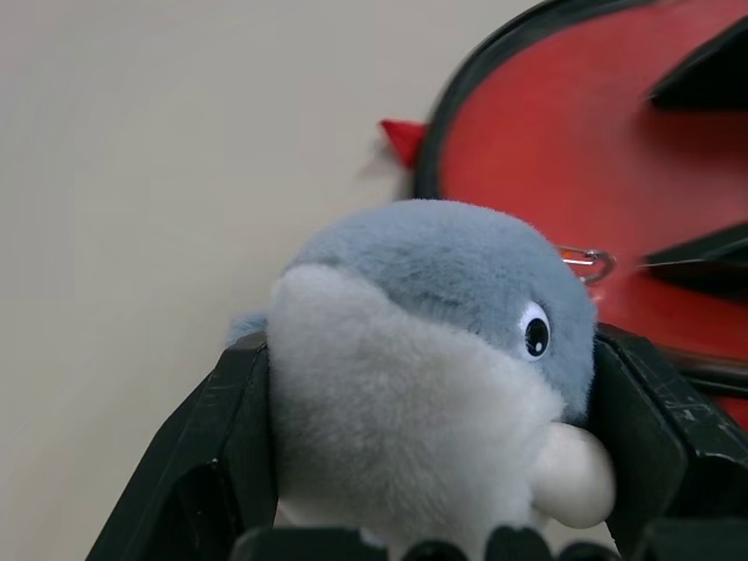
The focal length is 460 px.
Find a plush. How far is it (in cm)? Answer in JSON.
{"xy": [429, 324], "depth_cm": 7.3}
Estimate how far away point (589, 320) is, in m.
0.088
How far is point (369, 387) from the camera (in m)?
0.071
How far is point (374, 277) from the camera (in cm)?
7.7
